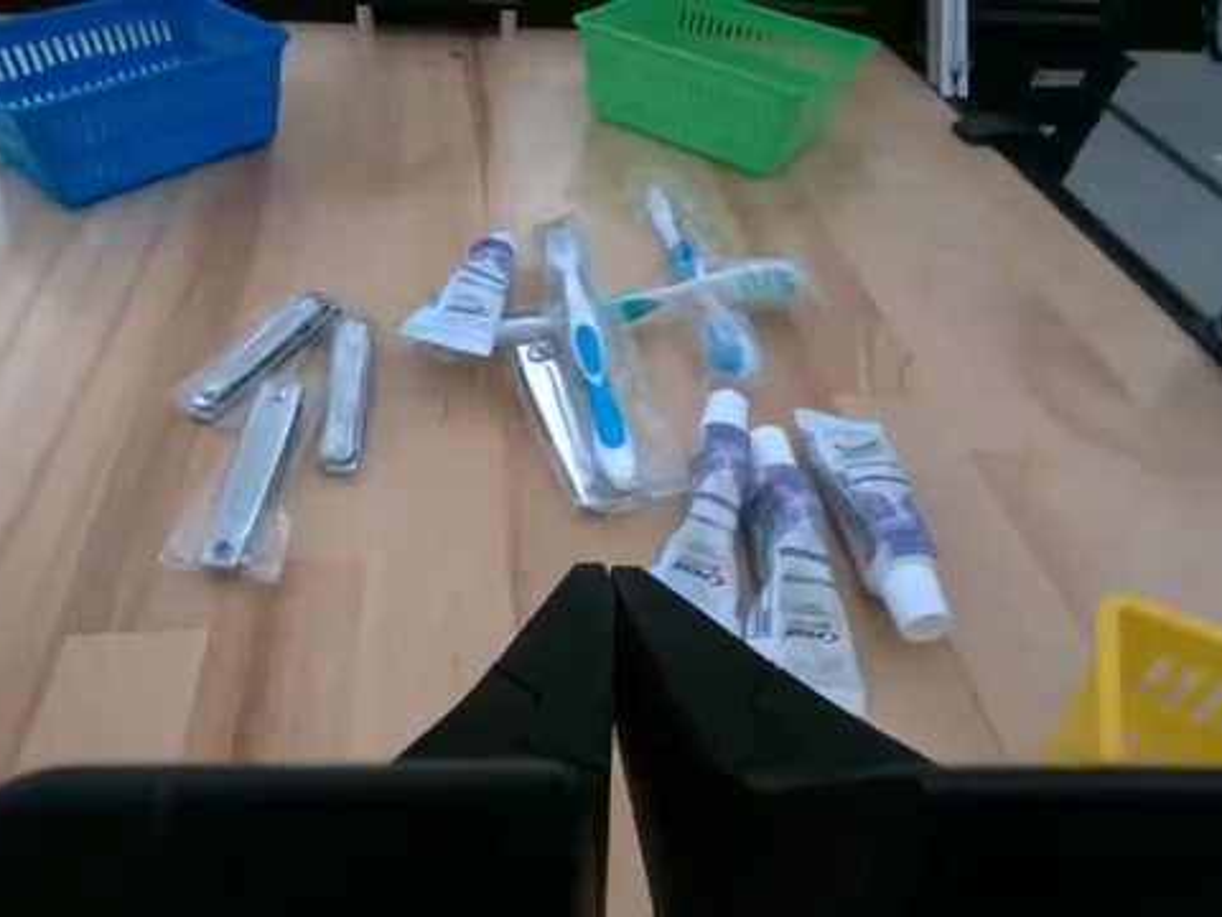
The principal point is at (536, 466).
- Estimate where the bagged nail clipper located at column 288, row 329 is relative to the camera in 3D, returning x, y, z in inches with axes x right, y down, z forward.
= (-4.0, -2.2, 13.2)
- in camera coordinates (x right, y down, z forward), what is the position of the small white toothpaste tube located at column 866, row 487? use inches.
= (4.4, 0.3, 11.0)
